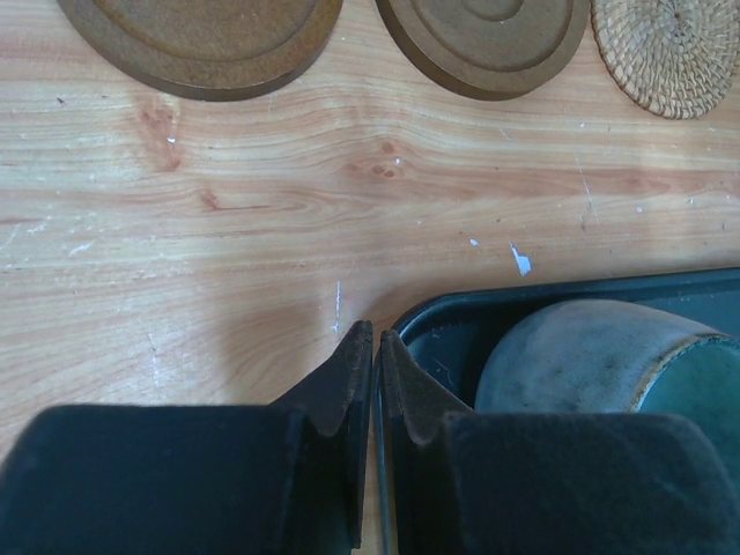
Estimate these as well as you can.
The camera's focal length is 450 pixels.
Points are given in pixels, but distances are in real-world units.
A straight line from the point at (630, 105) to the point at (525, 294) would be 0.135 meters long.
In the comparison between the point at (630, 105) and the point at (525, 294), the closer to the camera is the point at (525, 294).
The depth at the point at (258, 283) is 0.181 meters.
